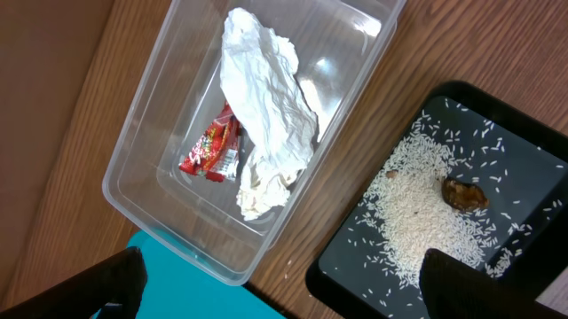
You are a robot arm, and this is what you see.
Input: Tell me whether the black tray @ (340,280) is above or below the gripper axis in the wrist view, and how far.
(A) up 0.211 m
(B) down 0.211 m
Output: (B)
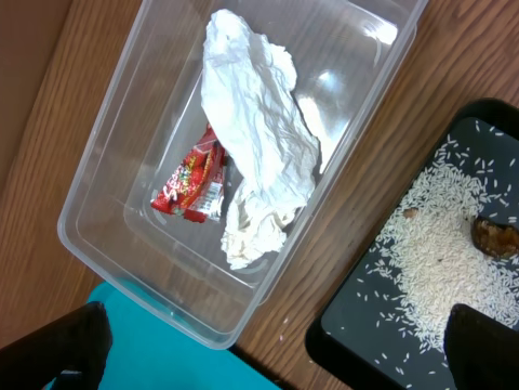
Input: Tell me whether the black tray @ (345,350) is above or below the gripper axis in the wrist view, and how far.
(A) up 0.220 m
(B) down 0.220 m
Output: (B)
